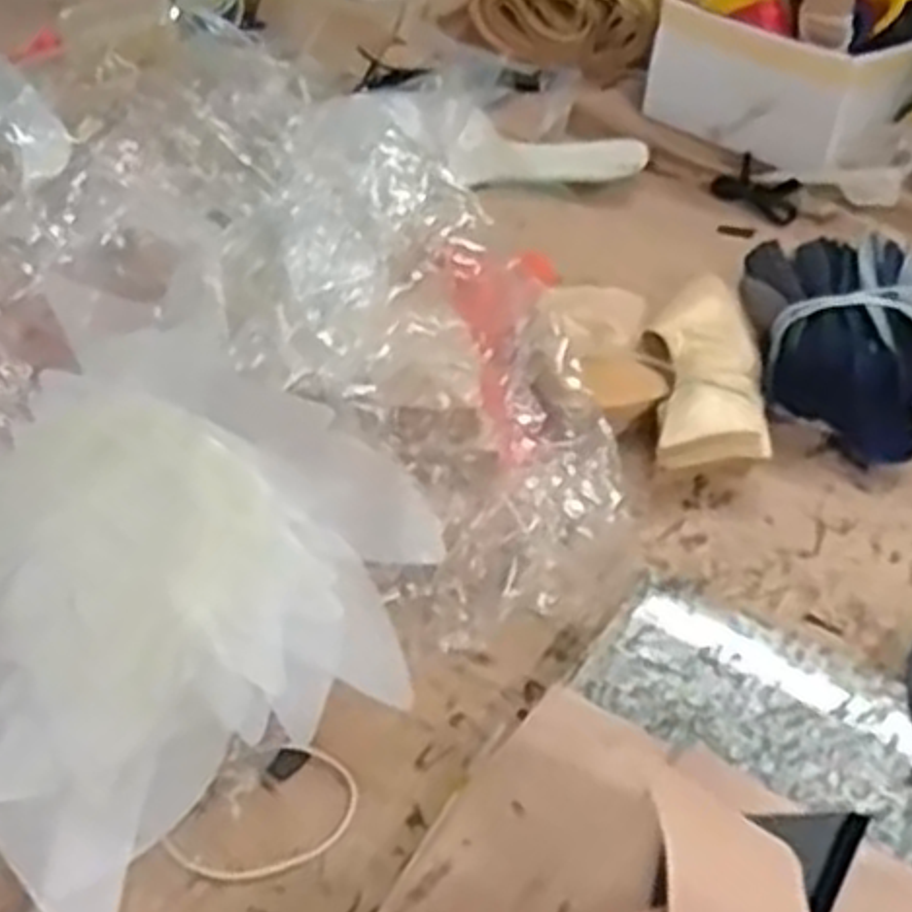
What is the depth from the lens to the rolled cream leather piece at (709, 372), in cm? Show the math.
Edges: (692, 280), (716, 466)
Physical size across the line of sight ≈ 10.4 cm
Apparent size = √((716 − 692)² + (466 − 280)²) = 188 px
Focal length ≈ 1260 px
Distance = focal length × physical size / apparent size = 1260 × 10.4 / 188 = 69.7 cm
